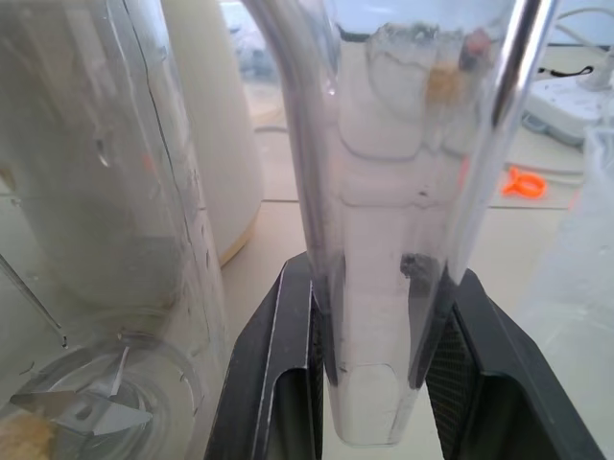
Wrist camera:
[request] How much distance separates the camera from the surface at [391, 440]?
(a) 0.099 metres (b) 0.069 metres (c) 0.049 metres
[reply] a
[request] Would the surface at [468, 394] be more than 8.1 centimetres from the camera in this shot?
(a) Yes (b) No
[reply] b
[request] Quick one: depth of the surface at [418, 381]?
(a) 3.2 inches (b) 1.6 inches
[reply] a
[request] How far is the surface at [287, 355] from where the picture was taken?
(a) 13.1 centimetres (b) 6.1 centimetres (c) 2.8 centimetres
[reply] b
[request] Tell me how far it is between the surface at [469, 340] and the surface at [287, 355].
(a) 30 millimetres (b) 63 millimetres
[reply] a
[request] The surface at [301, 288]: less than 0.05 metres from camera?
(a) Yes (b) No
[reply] b
